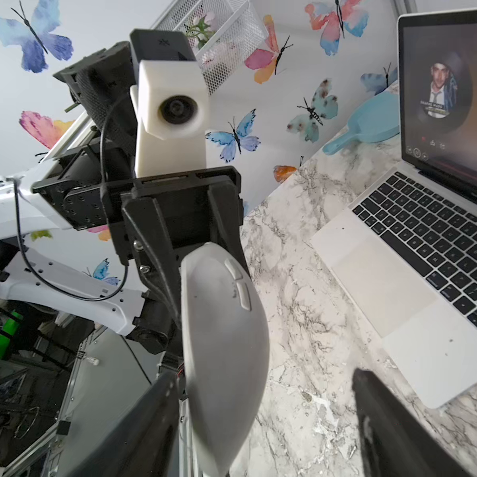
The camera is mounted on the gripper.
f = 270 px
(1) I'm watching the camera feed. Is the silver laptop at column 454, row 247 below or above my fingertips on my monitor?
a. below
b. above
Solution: b
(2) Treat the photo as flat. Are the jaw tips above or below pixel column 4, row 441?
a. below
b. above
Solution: b
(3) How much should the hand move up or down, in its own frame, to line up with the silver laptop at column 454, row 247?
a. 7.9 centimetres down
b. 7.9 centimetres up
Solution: a
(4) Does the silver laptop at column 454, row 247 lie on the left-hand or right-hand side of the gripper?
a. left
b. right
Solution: b
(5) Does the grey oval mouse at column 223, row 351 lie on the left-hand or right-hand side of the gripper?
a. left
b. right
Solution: a
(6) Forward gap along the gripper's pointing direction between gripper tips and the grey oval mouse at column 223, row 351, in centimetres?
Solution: 1.4 centimetres.
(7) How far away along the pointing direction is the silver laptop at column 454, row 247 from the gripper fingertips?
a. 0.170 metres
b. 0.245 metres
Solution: b
